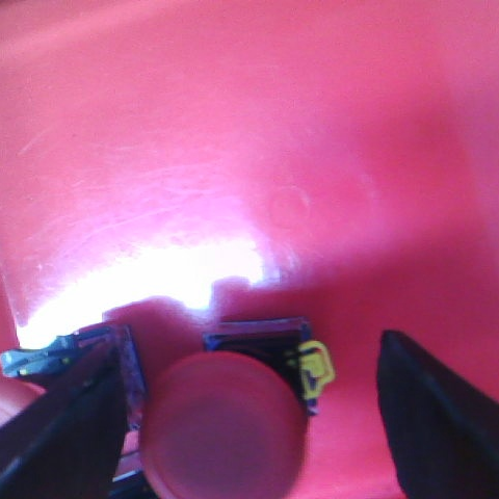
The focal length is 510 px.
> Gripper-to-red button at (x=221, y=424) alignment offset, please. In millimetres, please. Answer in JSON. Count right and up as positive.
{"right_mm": -8, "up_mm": -6}
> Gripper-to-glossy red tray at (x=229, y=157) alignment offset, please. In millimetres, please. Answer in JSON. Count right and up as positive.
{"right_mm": -10, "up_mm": 32}
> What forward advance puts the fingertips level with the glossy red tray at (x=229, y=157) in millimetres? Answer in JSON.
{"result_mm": 89}
